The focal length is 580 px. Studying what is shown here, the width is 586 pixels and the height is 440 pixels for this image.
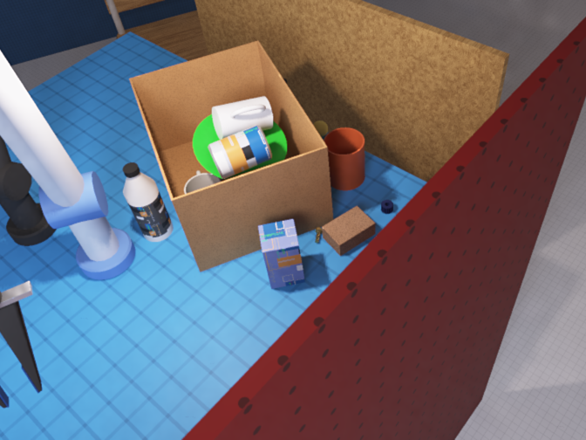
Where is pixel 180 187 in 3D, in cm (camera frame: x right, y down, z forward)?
(-26.0, -7.6, 136.8)

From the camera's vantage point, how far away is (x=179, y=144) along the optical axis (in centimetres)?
146.1

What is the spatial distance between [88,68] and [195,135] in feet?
2.240

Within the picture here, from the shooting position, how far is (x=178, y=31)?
2516mm

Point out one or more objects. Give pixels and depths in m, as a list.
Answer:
- box (282, 253): 1.080 m
- mug (345, 166): 1.251 m
- can (240, 151): 1.134 m

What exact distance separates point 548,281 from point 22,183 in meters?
1.718

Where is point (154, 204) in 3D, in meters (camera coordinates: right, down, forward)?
(-0.280, -0.031, 1.199)

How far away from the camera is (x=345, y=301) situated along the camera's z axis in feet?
1.738

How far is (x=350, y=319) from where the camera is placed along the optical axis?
1.846 ft

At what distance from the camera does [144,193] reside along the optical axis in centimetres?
116.9

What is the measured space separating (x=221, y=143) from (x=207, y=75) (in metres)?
0.285

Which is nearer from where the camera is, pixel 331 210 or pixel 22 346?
pixel 22 346

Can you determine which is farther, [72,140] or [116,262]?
[72,140]

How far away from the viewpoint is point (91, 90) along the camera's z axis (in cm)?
165.6

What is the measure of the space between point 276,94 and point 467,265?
680 mm

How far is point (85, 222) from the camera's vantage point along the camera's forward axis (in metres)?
1.122

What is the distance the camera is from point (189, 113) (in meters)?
1.409
